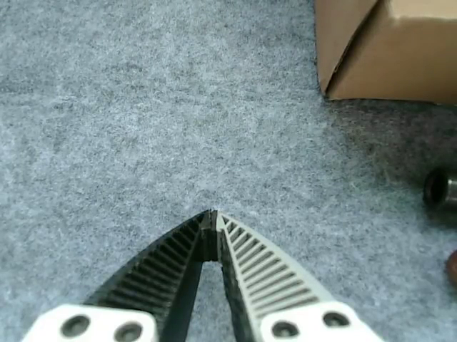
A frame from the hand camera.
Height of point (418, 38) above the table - 48 millimetres
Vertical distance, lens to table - 135 millimetres
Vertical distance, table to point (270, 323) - 57 millimetres
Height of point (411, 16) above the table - 57 millimetres
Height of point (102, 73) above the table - 0 millimetres
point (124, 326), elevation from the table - 60 millimetres
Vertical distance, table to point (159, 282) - 42 millimetres
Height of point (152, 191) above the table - 0 millimetres
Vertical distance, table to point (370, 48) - 42 millimetres
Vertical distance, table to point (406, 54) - 39 millimetres
